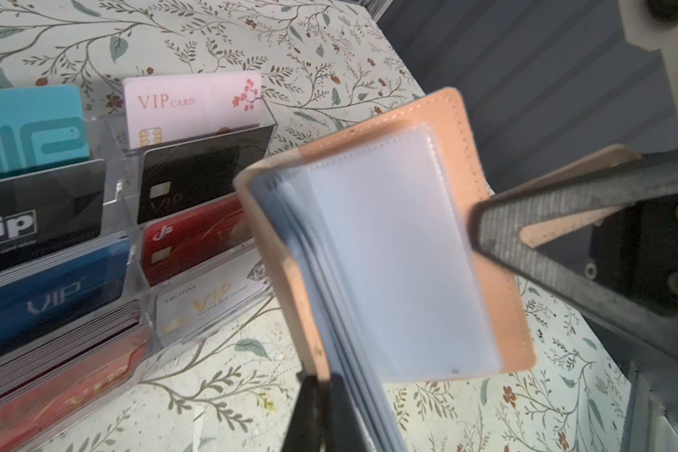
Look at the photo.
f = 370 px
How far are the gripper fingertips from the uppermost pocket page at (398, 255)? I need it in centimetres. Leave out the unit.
5.2
